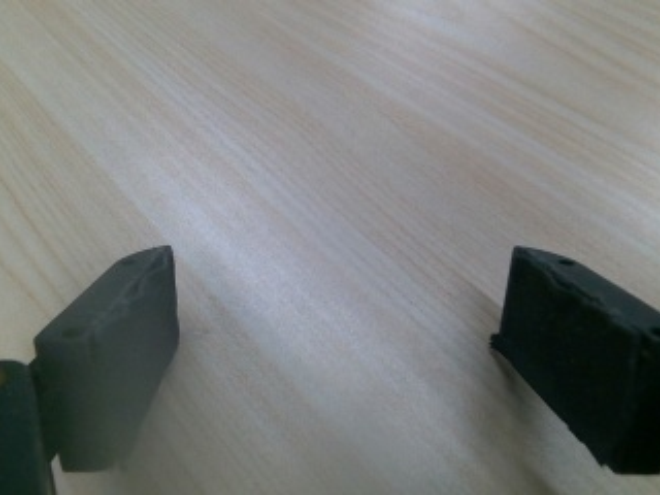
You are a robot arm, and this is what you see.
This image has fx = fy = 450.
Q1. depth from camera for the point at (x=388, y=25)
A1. I'd say 0.16 m.

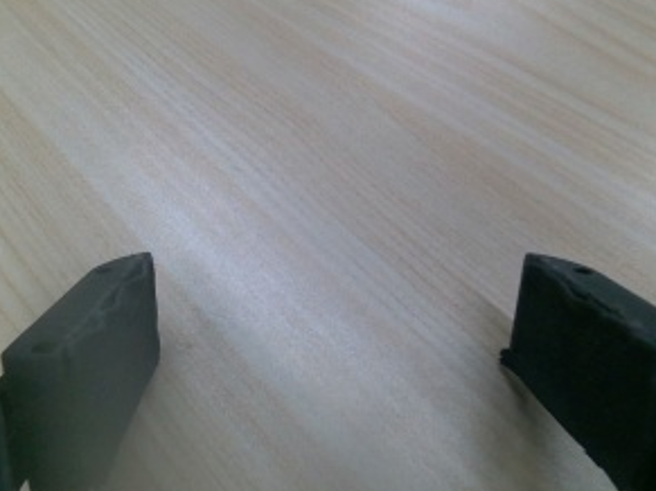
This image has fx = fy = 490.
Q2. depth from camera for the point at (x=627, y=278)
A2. I'd say 0.15 m.

